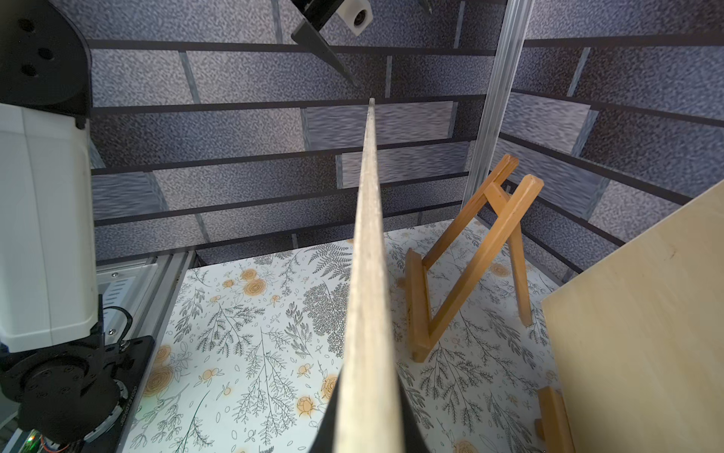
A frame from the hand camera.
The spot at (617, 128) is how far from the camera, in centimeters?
42.6 centimeters
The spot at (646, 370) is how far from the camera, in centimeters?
24.1 centimeters
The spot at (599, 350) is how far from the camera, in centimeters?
28.8 centimeters
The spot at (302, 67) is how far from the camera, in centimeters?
46.1 centimeters
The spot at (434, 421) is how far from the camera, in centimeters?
31.2 centimeters
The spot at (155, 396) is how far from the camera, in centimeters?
32.6 centimeters
